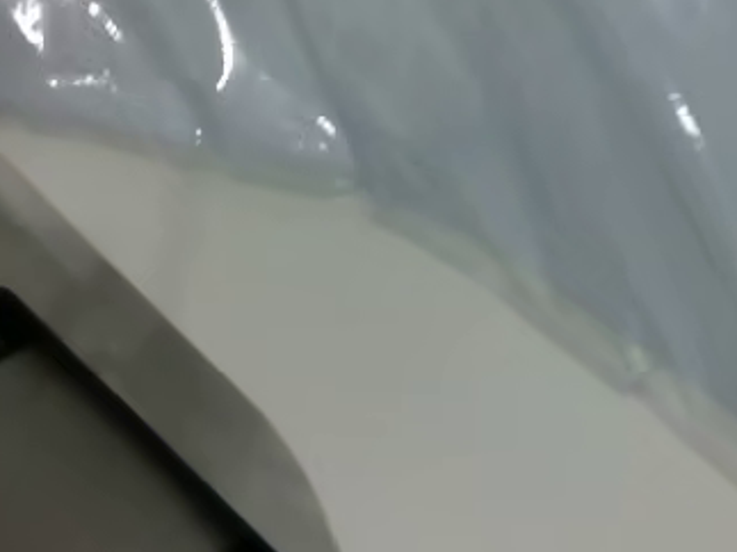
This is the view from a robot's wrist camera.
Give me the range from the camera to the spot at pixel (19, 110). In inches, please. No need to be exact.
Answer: around 11 in
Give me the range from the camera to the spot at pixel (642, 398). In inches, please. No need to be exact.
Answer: around 9 in
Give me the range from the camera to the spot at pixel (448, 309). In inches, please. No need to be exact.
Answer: around 10 in
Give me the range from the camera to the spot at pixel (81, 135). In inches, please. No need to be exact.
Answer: around 11 in
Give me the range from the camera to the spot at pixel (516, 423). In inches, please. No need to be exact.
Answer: around 10 in
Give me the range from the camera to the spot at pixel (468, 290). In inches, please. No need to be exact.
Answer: around 10 in
